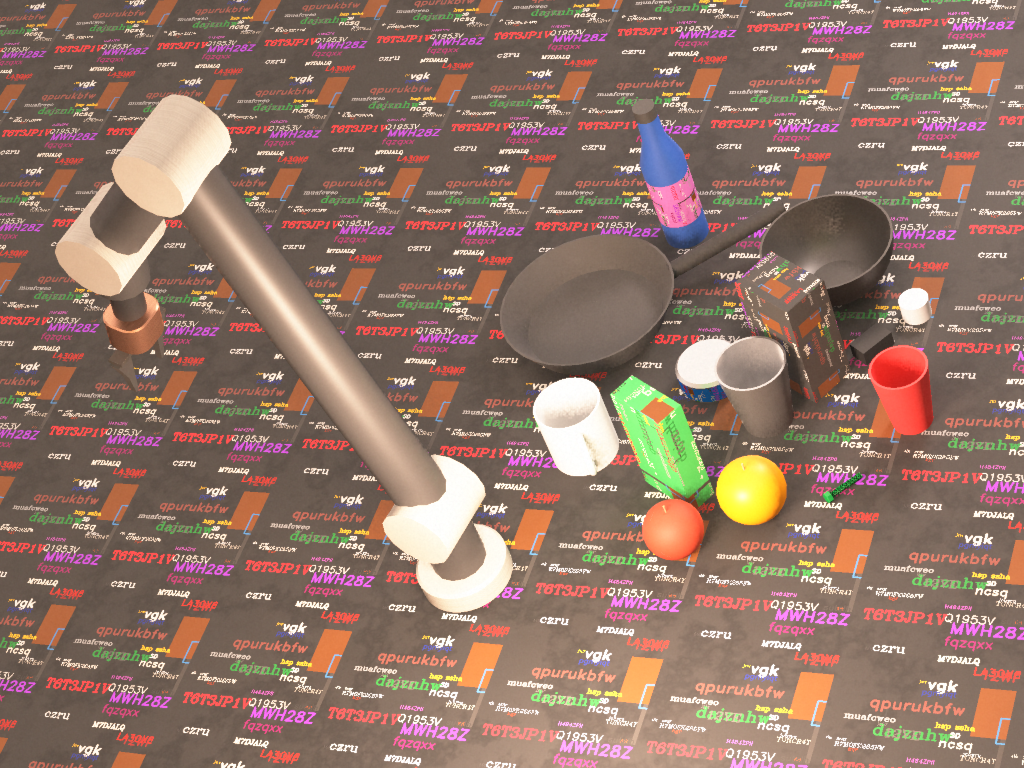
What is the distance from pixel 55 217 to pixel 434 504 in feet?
3.82

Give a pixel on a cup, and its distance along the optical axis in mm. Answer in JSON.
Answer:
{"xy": [757, 384], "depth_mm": 2978}

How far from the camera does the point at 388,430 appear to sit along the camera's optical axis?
2.75m

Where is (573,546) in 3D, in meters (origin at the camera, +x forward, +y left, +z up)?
(2.932, -0.075, -0.199)

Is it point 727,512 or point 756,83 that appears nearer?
point 727,512

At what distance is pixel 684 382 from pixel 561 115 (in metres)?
0.64

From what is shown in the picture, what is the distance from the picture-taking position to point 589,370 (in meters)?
3.11

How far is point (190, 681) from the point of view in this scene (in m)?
2.97

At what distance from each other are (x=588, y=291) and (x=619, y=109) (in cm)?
37.3

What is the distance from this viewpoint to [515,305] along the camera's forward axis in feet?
10.54

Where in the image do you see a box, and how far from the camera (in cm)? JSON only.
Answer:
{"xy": [795, 322], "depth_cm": 287.4}

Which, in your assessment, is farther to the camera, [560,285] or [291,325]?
[560,285]

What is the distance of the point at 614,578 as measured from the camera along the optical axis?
2877mm

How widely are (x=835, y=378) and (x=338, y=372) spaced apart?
661 mm

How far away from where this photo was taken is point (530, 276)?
127.39 inches

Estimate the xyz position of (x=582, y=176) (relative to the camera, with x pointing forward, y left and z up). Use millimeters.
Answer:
(3399, -100, 295)

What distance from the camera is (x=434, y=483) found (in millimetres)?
2810

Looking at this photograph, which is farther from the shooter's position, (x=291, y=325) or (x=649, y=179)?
(x=649, y=179)

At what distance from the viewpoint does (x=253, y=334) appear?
11.103 ft
